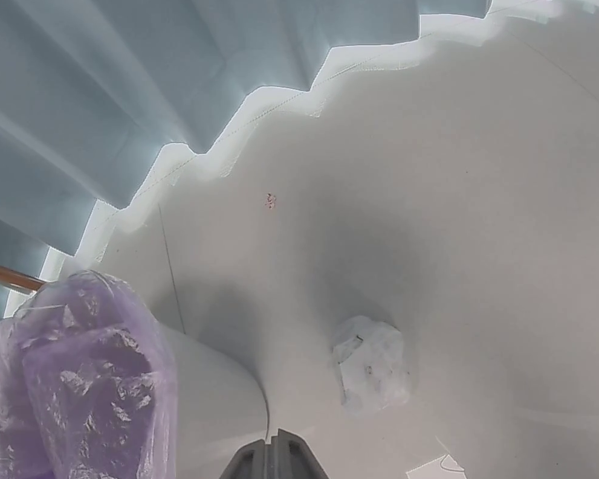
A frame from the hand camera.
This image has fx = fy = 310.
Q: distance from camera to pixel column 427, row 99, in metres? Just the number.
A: 0.530
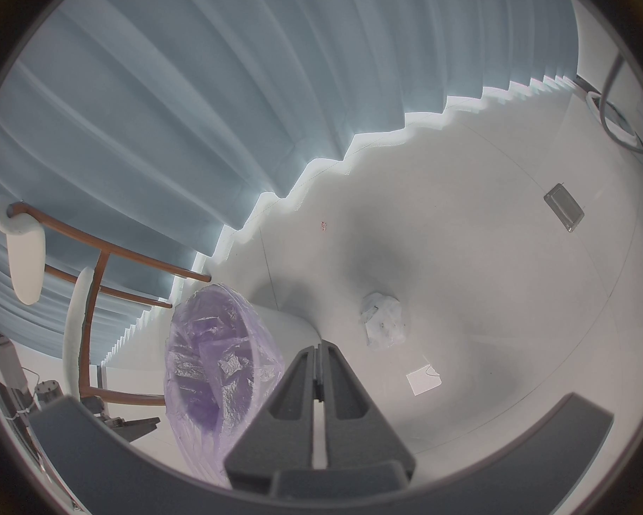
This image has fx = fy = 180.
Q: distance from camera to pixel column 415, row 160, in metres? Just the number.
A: 0.485
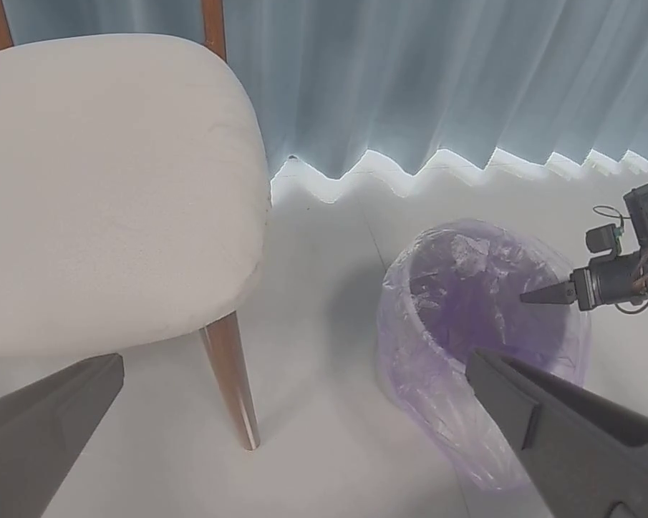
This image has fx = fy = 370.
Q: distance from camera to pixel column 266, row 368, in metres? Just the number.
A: 0.605
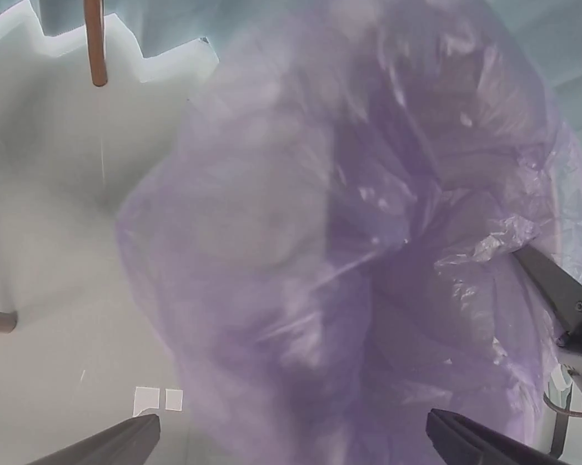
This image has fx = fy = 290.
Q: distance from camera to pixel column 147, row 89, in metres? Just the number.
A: 0.481
